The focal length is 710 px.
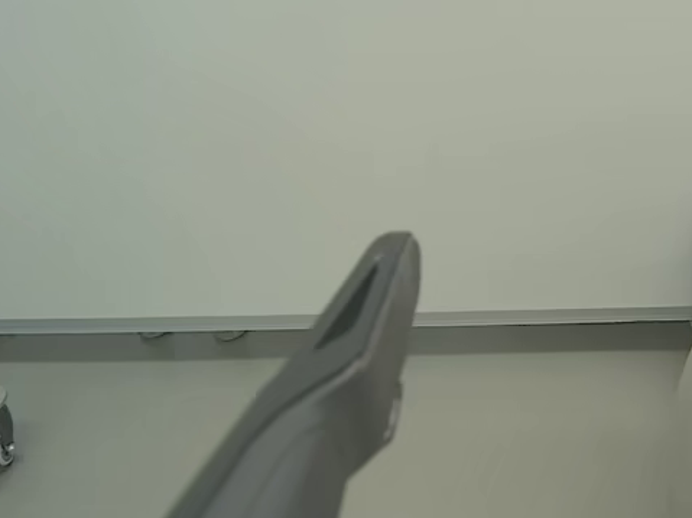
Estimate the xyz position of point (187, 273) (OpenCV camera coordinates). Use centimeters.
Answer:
(-16.0, 1.3, 81.3)

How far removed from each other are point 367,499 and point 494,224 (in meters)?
0.29

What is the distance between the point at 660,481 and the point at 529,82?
39.7 centimetres

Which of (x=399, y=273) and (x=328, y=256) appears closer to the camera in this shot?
(x=399, y=273)

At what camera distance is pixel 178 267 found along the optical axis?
81.1 centimetres

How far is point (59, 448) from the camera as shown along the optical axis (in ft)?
2.73

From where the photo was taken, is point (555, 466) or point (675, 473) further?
point (555, 466)

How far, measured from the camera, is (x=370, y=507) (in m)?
0.69

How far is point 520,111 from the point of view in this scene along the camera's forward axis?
63.6 cm

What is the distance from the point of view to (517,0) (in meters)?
0.58

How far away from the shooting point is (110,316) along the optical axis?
0.87m

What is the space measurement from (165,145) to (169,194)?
0.176 ft

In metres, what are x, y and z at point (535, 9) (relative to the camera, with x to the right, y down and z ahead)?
(0.160, -0.216, 0.581)

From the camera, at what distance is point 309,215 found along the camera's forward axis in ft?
2.44

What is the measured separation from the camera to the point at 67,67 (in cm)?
70.1

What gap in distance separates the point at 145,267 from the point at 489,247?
361mm

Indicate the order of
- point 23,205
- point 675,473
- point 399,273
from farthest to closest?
1. point 23,205
2. point 675,473
3. point 399,273

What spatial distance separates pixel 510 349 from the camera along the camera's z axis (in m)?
0.82

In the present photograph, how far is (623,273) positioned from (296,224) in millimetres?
342

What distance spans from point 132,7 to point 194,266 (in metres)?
0.27

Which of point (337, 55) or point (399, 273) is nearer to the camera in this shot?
point (399, 273)

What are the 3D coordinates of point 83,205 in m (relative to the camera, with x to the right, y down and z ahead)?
(-0.253, -0.056, 0.786)

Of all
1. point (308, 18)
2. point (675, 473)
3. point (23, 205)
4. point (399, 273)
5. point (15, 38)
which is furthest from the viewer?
point (23, 205)
